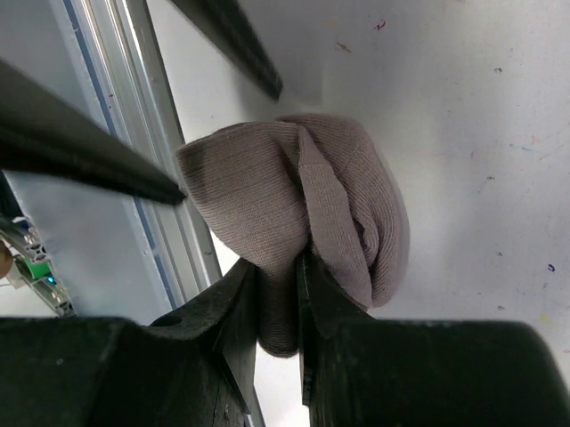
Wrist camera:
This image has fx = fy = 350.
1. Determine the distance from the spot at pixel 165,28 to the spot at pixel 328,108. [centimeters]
About 10.1 centimeters.
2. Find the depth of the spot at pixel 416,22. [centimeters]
About 9.8 centimeters.
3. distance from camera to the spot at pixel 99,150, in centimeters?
About 8.9 centimeters.
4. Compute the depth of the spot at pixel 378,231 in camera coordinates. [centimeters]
About 12.4 centimeters.
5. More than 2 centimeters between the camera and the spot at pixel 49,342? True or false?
True.
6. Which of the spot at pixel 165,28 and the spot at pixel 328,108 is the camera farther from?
The spot at pixel 165,28.
